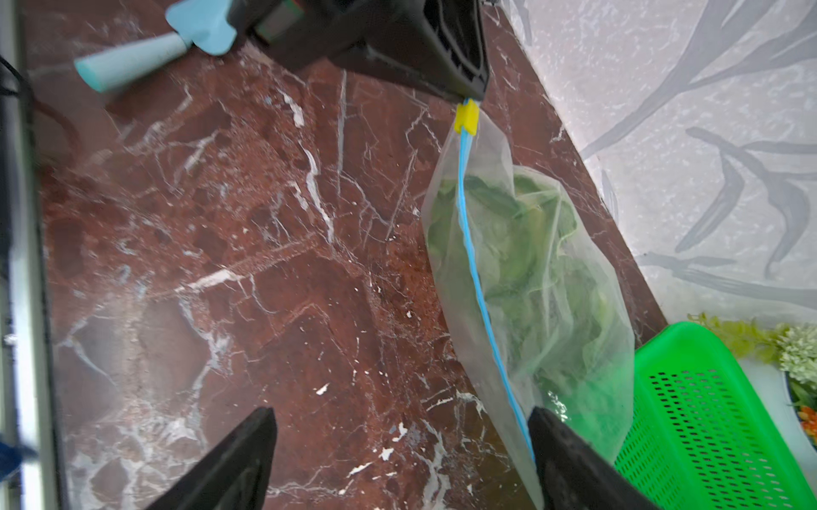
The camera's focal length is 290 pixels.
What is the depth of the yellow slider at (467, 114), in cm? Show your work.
True size ~ 1.4 cm
Edge pixels: (465, 129), (470, 99)
Apparent size = sqrt((470 - 465)**2 + (129 - 99)**2) = 30 px
Distance from the camera = focal length * true size / apparent size = 290 * 1.4 / 30 = 13.5 cm
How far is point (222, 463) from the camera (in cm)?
7.0
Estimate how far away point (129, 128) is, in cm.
28.6
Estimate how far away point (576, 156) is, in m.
0.514
